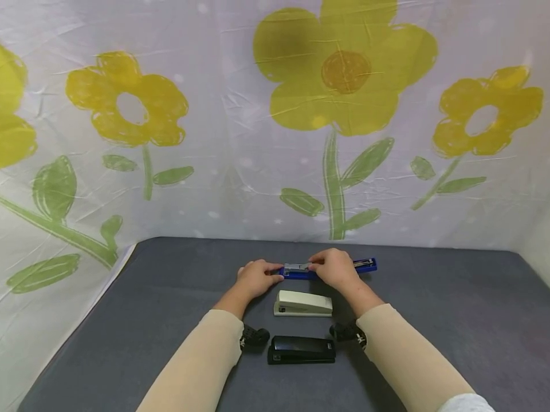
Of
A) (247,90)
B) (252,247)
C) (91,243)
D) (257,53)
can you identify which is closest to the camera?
(257,53)

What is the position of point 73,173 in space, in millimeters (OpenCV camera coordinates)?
(-345, -61, 489)

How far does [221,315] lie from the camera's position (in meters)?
0.452

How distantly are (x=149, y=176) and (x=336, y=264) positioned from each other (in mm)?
441

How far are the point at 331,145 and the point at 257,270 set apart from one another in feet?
1.057

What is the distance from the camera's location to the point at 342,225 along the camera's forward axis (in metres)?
0.692

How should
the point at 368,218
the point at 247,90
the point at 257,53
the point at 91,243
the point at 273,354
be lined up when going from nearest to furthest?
the point at 257,53 → the point at 247,90 → the point at 273,354 → the point at 91,243 → the point at 368,218

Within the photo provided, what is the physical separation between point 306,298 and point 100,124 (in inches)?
20.27

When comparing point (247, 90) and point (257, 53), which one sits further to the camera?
point (247, 90)

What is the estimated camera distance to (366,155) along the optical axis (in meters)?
0.540

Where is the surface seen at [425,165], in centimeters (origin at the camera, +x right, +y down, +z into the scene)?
(30.8, -9.2, 55.1)

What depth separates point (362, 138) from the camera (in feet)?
1.656

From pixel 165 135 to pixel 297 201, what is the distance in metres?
0.310

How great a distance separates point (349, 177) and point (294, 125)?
0.177m

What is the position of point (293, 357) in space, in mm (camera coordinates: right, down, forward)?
(34, 305, 497)

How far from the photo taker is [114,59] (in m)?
0.436

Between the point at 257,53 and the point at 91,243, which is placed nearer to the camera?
the point at 257,53

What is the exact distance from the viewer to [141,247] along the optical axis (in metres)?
0.738

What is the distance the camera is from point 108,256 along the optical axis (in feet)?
2.091

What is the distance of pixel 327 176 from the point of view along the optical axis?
1.872 feet

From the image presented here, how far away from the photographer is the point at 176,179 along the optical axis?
60.8 centimetres

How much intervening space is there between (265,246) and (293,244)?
0.254 ft
